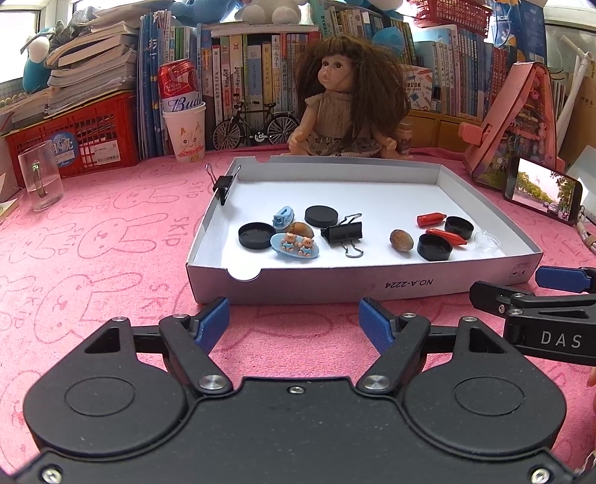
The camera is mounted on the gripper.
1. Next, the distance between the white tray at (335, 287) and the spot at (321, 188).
193 millimetres
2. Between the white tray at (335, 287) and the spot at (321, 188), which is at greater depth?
the spot at (321, 188)
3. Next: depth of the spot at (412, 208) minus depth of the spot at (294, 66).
-157 millimetres
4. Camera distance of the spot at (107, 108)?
394 millimetres
